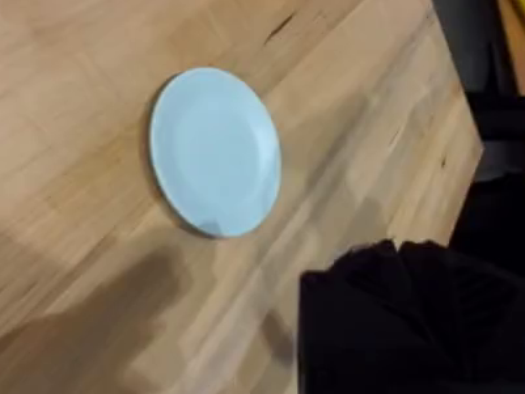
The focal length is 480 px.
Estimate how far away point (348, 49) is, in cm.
47.6
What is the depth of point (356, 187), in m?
0.46
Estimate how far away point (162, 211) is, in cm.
29.0
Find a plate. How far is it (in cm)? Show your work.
Position in the image: (215, 145)
Edges: (215, 68), (215, 236)
Apparent size = 236 - 68 = 168 px
Real size ~ 11.4 cm
Distance = focal length * real size / apparent size = 480 * 11.4 / 168 = 32.6 cm
